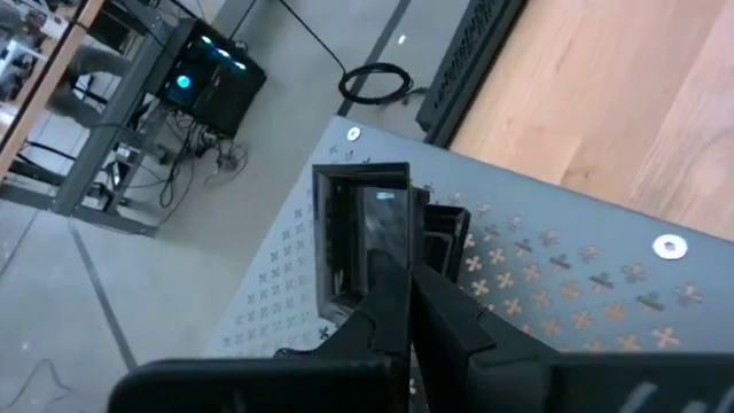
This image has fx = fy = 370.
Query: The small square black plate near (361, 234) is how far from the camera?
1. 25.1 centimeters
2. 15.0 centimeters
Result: 2
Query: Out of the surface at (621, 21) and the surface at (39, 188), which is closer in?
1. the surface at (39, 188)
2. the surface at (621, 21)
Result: 2
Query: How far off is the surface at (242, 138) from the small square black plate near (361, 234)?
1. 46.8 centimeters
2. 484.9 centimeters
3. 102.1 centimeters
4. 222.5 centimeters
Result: 4
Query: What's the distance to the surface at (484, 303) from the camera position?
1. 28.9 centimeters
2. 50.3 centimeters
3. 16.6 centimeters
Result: 3
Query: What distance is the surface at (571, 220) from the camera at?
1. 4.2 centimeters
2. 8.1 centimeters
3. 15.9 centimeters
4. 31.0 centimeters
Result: 3
